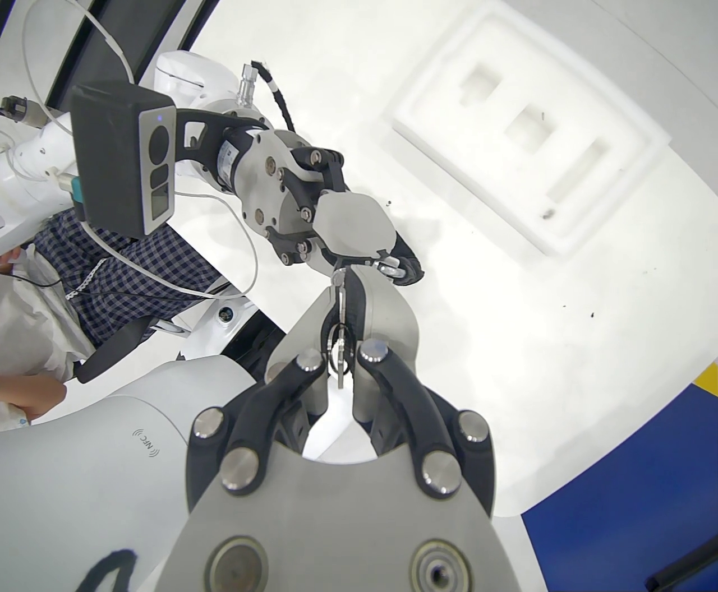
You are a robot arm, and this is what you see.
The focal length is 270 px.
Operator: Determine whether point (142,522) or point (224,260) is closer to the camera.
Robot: Point (142,522).
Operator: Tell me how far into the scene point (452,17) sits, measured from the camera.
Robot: 36.1 centimeters.
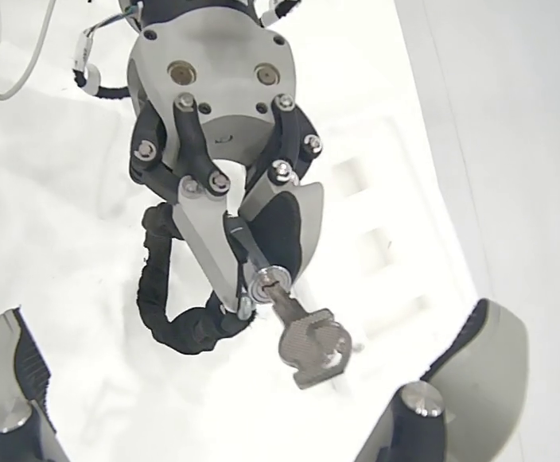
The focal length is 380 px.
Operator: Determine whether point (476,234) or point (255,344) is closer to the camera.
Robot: Point (255,344).
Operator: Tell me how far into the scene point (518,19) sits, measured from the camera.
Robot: 158.5 centimeters.
